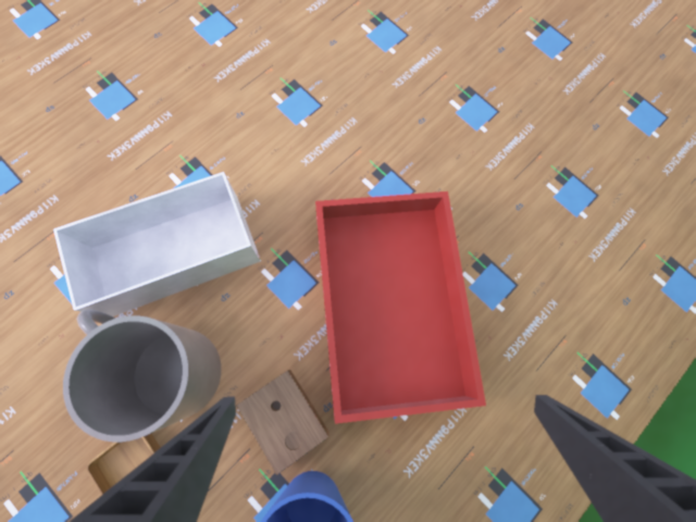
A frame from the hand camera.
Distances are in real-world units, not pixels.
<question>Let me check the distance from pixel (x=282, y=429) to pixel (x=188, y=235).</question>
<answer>8.8 inches</answer>
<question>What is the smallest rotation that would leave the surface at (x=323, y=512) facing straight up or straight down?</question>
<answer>0 deg</answer>
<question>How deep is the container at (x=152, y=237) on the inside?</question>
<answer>2.3 inches</answer>
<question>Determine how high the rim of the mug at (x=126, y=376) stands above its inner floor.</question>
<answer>3.9 inches</answer>
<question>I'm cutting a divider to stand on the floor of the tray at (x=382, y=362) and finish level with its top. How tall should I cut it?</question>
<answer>1.4 inches</answer>
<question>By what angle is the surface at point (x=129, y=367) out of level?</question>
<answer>88 deg</answer>
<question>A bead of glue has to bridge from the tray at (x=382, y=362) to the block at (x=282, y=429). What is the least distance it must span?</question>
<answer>0.4 inches</answer>
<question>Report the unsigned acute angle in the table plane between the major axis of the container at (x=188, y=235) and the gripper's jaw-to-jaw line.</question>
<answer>22 deg</answer>
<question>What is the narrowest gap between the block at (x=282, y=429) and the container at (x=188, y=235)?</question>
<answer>4.6 inches</answer>
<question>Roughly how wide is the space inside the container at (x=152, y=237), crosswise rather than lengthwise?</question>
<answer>3.0 inches</answer>
